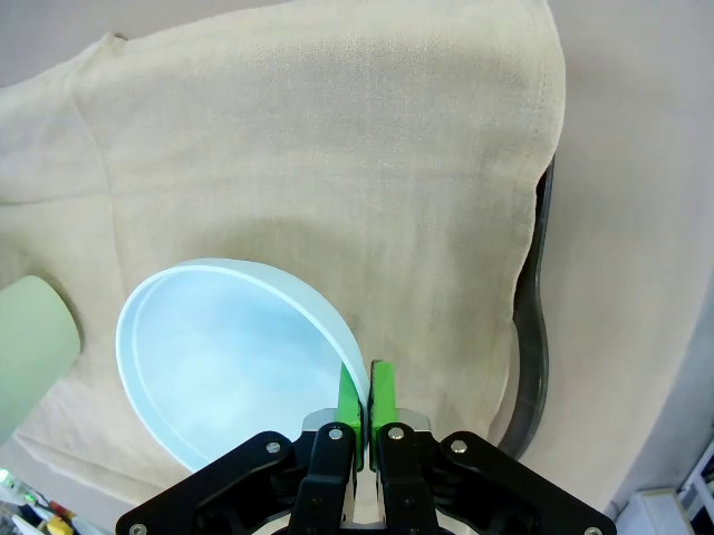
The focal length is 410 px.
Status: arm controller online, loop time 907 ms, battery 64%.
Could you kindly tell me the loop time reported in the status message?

907 ms

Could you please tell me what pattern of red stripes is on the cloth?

The cloth is plain beige, without red stripes.

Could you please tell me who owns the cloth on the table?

The photo can't show who owns it.

Give the depth of the bowl at pixel x=224, y=357 relative to the camera.

Somewhere near 17.2 centimetres.

From the camera, how far is the spot at pixel x=665, y=247?

I'd say 15.7 centimetres.

Camera distance of the spot at pixel x=368, y=97?

Maybe 14.4 centimetres.

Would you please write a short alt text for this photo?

Robot gripper holding a bowl's rim above a cloth.

